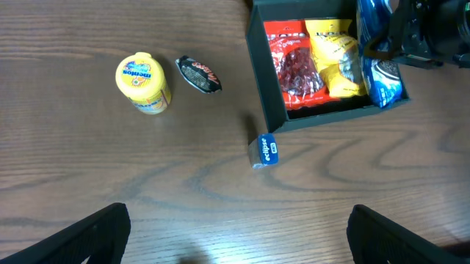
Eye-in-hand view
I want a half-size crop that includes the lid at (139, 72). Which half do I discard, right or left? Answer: right
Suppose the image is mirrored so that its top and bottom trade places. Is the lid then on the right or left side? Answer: left
